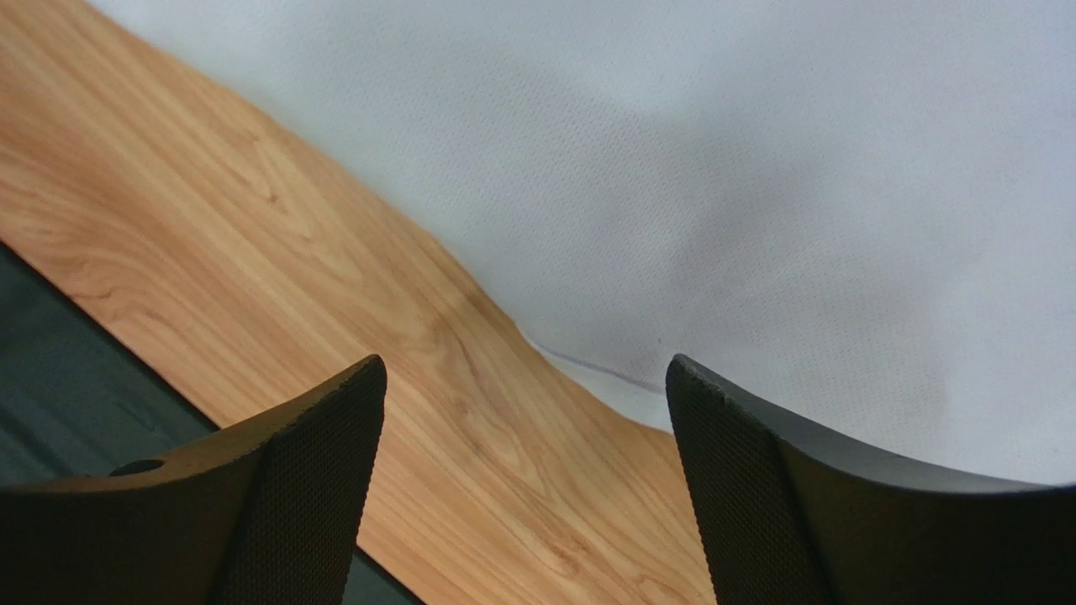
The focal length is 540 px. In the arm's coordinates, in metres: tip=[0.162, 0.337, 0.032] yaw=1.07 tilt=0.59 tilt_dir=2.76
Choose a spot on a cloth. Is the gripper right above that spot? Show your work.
Cloth: at (749, 183)
Going straight down, the gripper lands at: (535, 336)
Gap right in the image ≈ 0.059 m
Gap up in the image ≈ 0.047 m
Image right, in the arm's axes = (cos(yaw), sin(yaw)) = (cos(1.07), sin(1.07)) = (0.480, 0.877)
Image up, in the arm's axes = (-sin(yaw), cos(yaw)) = (-0.877, 0.480)
Move = gap right * image right + gap up * image up = 0.059 * (0.480, 0.877) + 0.047 * (-0.877, 0.480) = (-0.013, 0.074) m
Goal = tip + move = (0.162, 0.337) + (-0.013, 0.074) = (0.149, 0.411) m
Length of the move = sqrt((-0.013)^2 + 0.074^2) = 0.075 m
Lined up (within 0.02 m)? 0.075 >= 0.02, so no
